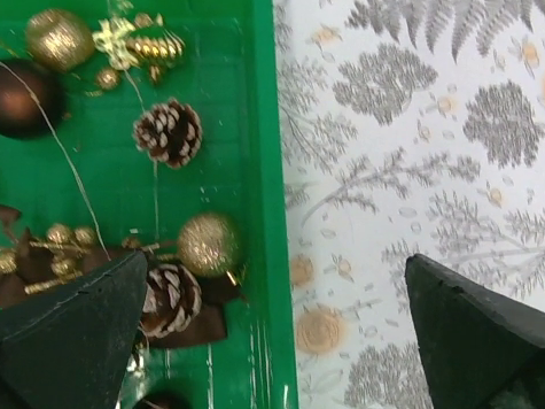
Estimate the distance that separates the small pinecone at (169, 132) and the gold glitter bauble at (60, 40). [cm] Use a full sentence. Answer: The 3D distance between the small pinecone at (169, 132) and the gold glitter bauble at (60, 40) comes to 8.8 cm.
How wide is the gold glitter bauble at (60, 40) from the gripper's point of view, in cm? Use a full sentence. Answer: The gold glitter bauble at (60, 40) is approximately 3.7 cm in width.
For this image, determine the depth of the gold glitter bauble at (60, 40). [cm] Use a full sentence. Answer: The distance between the camera and the gold glitter bauble at (60, 40) comes out to 26.3 cm.
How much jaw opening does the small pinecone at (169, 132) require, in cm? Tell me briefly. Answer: The width of the small pinecone at (169, 132) is 3.5 cm.
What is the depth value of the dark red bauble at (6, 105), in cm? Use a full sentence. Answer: From the lens, the dark red bauble at (6, 105) is about 24.5 cm away.
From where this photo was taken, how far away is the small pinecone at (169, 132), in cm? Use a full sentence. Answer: The depth at the small pinecone at (169, 132) is 25.5 cm.
